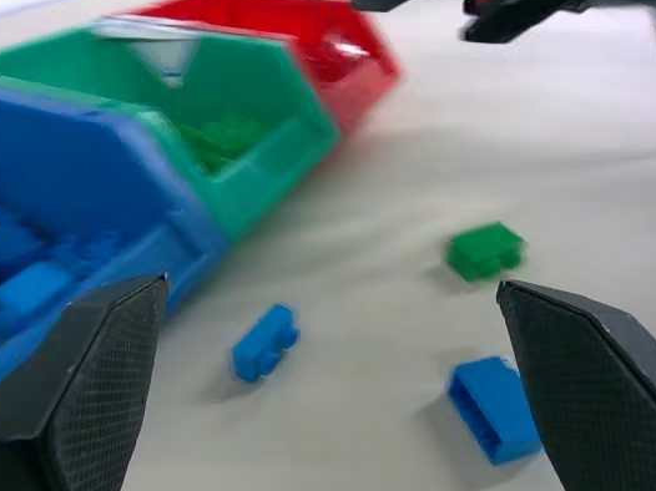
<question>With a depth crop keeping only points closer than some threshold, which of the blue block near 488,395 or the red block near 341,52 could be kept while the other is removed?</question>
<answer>the blue block</answer>
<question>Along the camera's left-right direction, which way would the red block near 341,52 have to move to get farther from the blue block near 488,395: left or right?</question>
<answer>left</answer>
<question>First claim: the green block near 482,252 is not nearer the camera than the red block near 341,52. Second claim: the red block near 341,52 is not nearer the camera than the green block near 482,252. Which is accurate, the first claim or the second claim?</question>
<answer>the second claim</answer>
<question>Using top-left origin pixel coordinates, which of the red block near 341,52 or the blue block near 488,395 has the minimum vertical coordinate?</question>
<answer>the red block</answer>
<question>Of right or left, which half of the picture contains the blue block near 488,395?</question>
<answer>right</answer>
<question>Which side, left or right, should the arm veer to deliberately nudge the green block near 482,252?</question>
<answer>right</answer>
